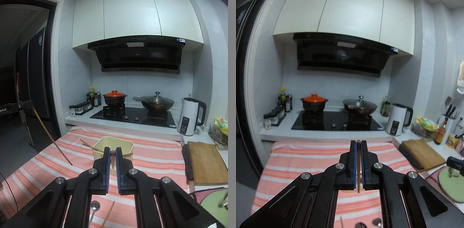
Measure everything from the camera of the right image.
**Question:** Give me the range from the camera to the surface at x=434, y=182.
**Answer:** 0.372 m

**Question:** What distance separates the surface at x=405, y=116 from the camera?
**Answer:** 0.820 m

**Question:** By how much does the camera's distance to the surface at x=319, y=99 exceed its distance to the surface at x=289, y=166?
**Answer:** 0.438 m

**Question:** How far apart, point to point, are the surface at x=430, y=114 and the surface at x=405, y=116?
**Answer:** 0.337 m

